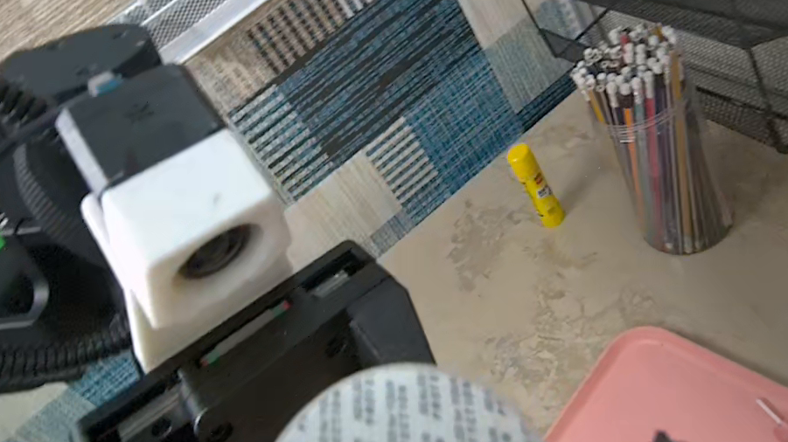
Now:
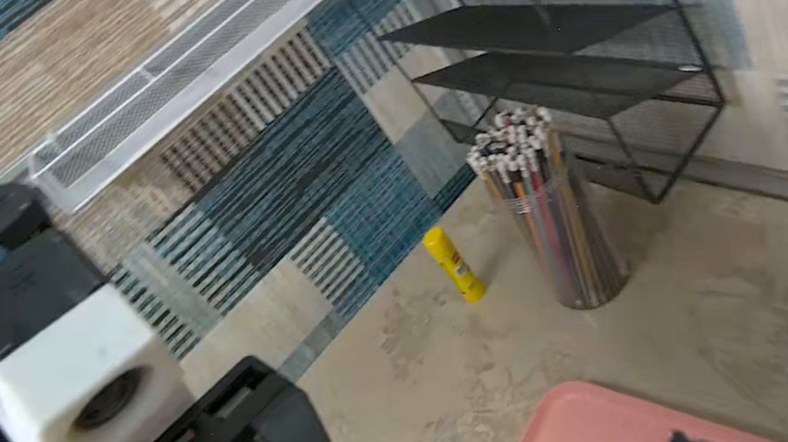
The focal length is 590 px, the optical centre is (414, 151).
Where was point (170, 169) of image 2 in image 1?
[256, 47]
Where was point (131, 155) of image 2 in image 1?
[219, 26]
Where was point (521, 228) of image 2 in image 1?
[620, 157]
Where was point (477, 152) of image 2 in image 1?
[585, 69]
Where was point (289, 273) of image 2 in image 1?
[363, 168]
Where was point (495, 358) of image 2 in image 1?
[568, 288]
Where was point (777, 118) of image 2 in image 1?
out of view
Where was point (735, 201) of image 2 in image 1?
out of view
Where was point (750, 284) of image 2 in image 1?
out of view
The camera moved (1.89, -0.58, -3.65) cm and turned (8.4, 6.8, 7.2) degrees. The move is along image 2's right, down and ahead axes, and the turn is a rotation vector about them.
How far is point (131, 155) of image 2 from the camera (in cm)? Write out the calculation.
In image 1: (219, 26)
Lens distortion: small, but non-square pixels can throw off triangulation
Depth by eye ≈ 61.4 cm
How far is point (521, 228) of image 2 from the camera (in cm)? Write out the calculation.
In image 1: (620, 157)
Lens distortion: small
Without the rotation = (620, 157) rotated by (-8.4, -6.8, -7.2) degrees = (550, 221)
Disparity in x = 550 - 521 = 29 px
Pixels from centre = 550 - 414 = 136 px
Depth = (focal length · move right - pixels from centre · move ahead) / disparity = (590 · 1.89 - 136 · (-3.65)) / 29 = (1115.1 - (-496.4)) / 29 = 1611.5 / 29 = 55.6 cm
